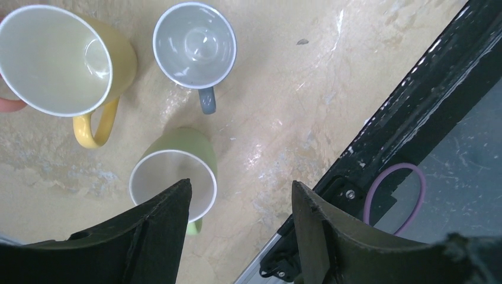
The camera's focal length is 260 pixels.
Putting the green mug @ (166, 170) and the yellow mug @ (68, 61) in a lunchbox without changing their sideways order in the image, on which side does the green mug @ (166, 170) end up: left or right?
right

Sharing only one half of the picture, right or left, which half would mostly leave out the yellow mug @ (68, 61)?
right

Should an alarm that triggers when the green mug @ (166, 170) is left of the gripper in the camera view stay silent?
no

